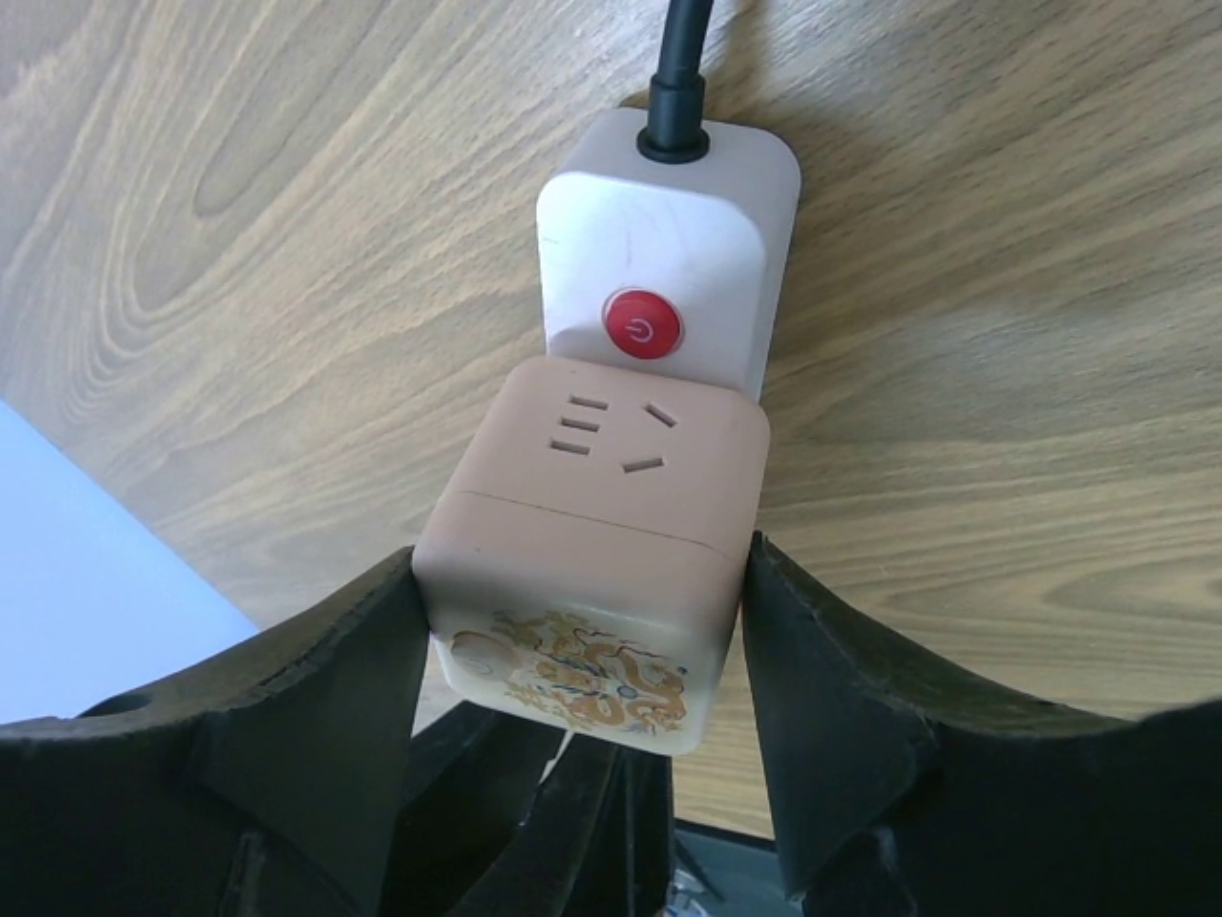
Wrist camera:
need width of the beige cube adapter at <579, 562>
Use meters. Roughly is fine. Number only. 0.05
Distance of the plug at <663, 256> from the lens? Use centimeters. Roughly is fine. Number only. 14
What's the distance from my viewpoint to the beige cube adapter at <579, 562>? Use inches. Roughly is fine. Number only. 5
